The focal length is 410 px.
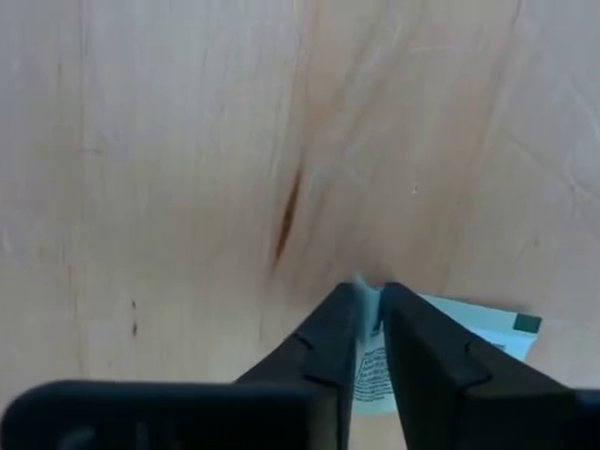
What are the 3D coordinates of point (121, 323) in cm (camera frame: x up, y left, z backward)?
(-2.5, 4.5, -10.5)

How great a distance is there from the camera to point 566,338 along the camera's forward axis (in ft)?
0.32

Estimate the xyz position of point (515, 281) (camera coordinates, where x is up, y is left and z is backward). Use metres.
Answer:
(-0.013, -0.051, -0.093)

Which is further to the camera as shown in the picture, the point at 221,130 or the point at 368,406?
the point at 368,406

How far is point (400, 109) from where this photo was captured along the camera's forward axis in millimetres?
85

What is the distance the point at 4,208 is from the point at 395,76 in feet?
0.30

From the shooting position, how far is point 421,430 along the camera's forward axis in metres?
0.07

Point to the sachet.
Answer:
(484, 336)

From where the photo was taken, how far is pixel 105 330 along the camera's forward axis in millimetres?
106

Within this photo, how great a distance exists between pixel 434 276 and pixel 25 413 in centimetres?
8.0

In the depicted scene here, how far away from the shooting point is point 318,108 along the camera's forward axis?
0.280 feet

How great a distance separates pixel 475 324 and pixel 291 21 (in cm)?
8.1

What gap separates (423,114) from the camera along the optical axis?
0.278 ft

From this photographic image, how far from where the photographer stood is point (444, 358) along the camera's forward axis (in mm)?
63

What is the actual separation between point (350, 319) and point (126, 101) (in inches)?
2.56

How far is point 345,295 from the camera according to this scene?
93mm

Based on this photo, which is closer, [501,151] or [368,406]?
[501,151]
